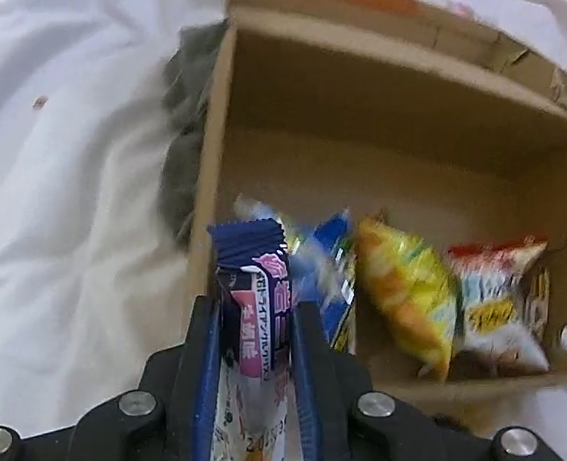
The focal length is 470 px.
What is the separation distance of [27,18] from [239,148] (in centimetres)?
22.2

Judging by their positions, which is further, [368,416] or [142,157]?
[142,157]

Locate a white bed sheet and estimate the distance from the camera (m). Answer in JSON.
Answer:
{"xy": [21, 163], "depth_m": 0.308}

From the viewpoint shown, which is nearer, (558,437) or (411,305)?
(411,305)

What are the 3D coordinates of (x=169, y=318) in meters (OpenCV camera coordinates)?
(-0.070, 0.056, 0.286)

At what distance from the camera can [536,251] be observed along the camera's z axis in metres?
0.30

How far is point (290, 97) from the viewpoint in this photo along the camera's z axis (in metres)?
0.30

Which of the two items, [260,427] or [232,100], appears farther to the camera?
[232,100]

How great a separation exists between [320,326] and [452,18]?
0.42m

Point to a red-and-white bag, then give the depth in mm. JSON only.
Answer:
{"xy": [496, 301], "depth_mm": 281}

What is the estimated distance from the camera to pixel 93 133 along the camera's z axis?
33.4 centimetres

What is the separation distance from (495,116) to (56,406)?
13.27 inches

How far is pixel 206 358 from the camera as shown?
9.7 centimetres

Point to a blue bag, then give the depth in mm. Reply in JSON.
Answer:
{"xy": [332, 271], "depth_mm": 249}

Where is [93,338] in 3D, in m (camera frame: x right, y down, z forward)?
(-0.114, 0.067, 0.265)

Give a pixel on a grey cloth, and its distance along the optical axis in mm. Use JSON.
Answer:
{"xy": [186, 133], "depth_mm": 351}

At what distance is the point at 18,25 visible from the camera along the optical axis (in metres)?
0.32

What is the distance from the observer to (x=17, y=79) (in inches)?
12.81

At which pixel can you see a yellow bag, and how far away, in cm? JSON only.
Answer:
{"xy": [404, 294], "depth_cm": 26.6}

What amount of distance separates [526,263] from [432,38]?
24.9 cm

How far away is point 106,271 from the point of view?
0.957ft

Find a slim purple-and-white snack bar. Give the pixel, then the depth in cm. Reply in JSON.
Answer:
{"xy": [247, 340], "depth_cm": 11.9}

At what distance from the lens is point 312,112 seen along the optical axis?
312 mm
